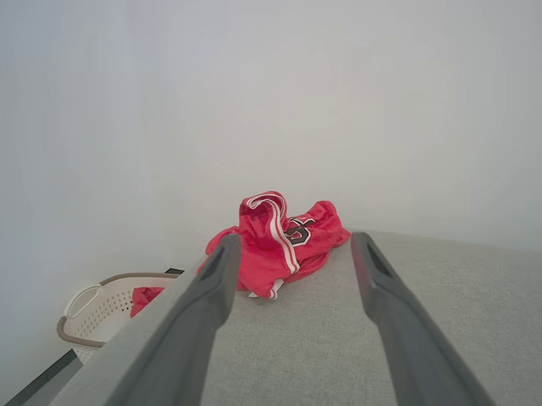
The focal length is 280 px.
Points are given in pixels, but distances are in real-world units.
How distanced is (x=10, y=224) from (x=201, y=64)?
0.525 meters

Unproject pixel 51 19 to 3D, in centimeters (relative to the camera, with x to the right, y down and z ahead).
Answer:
(-46.4, -38.8, 59.6)

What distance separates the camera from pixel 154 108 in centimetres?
79.7

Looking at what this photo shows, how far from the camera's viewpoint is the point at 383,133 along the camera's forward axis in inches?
23.82

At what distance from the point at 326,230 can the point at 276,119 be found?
0.376 meters

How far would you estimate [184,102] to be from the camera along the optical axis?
757mm

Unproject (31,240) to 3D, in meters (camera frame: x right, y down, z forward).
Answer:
(-0.495, 0.078, 0.613)

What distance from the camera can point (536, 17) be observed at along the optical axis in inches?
16.96

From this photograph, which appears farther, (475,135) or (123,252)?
(123,252)

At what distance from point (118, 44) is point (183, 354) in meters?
0.896

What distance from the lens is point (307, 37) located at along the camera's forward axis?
585mm

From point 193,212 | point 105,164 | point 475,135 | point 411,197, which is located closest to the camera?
point 475,135

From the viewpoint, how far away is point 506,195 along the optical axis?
562 mm

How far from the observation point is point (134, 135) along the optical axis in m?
0.832

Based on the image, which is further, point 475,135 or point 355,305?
point 475,135

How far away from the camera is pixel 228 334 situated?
31.2 centimetres

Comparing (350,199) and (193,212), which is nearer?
(350,199)

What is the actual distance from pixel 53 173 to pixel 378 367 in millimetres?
728

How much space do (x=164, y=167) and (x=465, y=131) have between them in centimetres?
80.1

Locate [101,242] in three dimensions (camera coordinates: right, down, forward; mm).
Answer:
(-442, 105, 777)

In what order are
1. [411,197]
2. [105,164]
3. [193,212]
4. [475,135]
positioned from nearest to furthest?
[475,135] < [411,197] < [105,164] < [193,212]

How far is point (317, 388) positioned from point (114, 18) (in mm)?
911

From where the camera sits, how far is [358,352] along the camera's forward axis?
265 mm
